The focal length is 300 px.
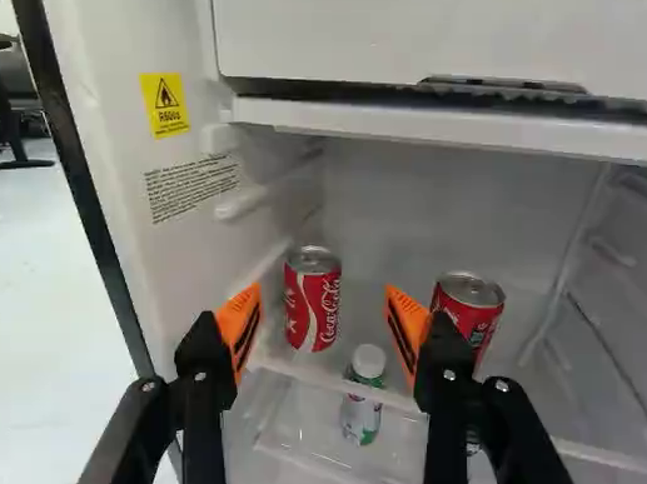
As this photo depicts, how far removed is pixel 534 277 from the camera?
45.4cm

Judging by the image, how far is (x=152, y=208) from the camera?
0.177 meters

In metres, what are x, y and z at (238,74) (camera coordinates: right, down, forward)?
(-0.054, -0.106, 0.190)

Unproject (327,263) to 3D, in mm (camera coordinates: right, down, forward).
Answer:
(4, 22, 292)

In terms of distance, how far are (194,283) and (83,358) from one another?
2.579 ft

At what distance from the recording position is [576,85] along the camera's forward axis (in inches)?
5.78

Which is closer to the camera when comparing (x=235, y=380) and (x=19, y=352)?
(x=235, y=380)

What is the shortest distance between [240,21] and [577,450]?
41.2 cm

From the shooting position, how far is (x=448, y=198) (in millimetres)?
452

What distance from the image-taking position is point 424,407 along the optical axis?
0.125 metres

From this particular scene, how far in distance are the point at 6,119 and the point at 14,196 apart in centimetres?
97.2

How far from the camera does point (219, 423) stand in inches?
4.09

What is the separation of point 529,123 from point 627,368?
0.321 meters

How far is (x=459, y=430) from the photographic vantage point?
0.099 m

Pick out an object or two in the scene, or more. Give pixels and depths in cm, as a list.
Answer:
- white cap [369, 362]: 35.2 cm
- fridge side wall [118, 96]: 14.7 cm
- red can [312, 302]: 28.8 cm

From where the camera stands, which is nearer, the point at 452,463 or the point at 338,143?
the point at 452,463

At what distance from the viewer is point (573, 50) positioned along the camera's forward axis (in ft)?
0.461

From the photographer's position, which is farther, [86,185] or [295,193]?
[295,193]
